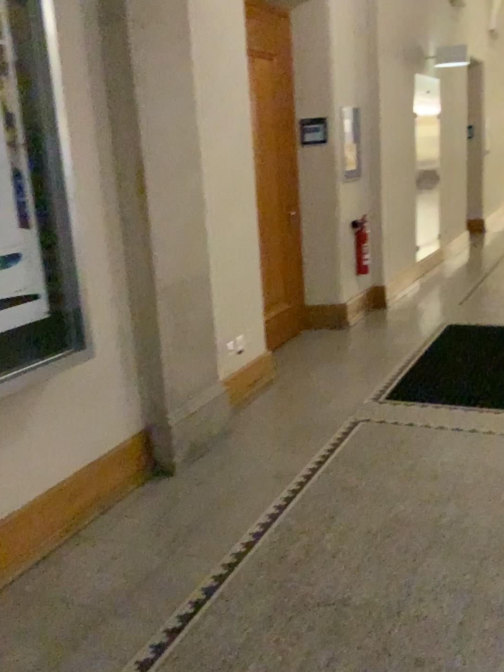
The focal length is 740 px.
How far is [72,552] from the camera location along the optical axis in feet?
9.64

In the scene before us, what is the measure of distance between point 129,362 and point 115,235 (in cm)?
59

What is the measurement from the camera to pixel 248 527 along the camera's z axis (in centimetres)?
301

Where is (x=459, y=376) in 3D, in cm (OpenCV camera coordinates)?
(136, 26, 487)

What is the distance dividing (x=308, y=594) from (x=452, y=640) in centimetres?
50

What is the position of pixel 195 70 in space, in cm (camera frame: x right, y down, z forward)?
(-30, -141, 392)

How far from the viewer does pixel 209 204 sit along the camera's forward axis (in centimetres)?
414

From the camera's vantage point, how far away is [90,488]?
10.6ft

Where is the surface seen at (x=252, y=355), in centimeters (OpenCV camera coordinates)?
(0, 12, 465)

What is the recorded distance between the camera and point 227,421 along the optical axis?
4.27m

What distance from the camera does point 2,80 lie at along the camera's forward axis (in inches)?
101

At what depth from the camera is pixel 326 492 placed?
10.8 ft

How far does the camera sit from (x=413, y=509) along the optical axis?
10.1ft

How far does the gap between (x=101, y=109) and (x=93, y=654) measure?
2.16 m

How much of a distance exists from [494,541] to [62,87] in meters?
2.34

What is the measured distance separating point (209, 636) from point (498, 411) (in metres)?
2.44

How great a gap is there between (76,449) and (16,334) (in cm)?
68

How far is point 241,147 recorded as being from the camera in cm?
435
